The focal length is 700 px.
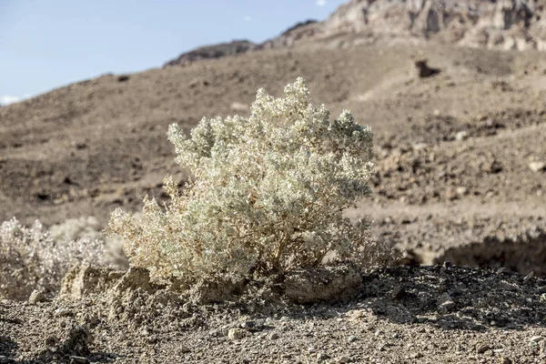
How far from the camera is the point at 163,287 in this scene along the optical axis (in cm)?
671

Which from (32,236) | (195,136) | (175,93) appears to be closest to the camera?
(195,136)

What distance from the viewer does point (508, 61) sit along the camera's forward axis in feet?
134

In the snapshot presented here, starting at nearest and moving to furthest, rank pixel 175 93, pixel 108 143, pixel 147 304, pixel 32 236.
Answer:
pixel 147 304 < pixel 32 236 < pixel 108 143 < pixel 175 93

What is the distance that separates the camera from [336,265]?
6906 mm

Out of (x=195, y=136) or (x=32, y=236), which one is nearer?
(x=195, y=136)

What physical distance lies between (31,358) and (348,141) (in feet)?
11.8

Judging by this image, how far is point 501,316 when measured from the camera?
610 centimetres

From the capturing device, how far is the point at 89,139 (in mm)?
29141

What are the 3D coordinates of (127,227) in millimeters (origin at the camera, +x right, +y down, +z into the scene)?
(-1421, 441, 6855)

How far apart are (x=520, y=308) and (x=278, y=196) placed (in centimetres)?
247

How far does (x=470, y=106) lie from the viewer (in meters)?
26.2

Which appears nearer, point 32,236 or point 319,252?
point 319,252

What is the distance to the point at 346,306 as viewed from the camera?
6395 mm

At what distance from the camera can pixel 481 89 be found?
28453 mm

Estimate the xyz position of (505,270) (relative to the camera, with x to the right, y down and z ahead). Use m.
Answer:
(2.53, 0.97, 7.62)

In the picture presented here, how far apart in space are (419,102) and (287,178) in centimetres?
2340

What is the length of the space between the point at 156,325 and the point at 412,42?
2348 inches

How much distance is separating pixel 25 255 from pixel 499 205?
11.3 meters

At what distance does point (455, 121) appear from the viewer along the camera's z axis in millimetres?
24125

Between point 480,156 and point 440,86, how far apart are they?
11.8 meters

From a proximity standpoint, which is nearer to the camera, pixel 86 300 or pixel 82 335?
pixel 82 335

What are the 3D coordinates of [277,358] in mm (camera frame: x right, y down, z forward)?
(31, 1343, 5312)
